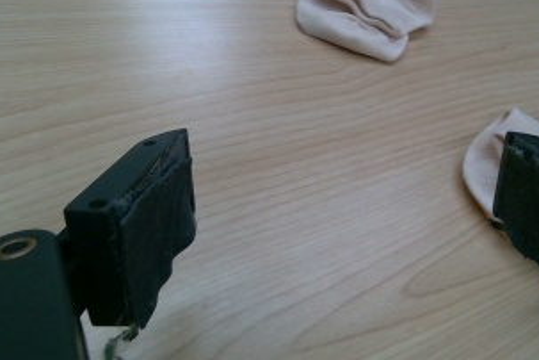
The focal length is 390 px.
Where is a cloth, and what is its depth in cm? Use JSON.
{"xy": [362, 8], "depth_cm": 26.6}
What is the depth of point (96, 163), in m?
0.16
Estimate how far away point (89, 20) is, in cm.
21.3
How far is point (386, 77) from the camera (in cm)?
24.4
